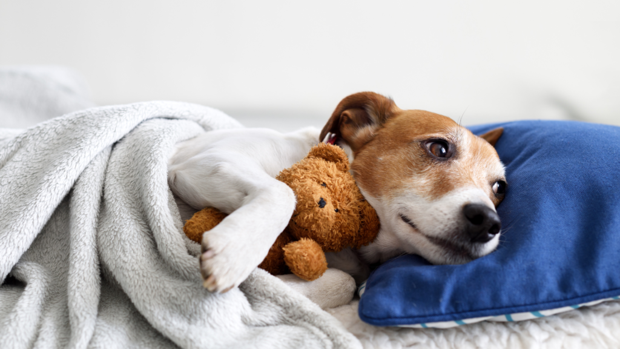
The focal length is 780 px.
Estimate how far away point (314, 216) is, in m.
0.57
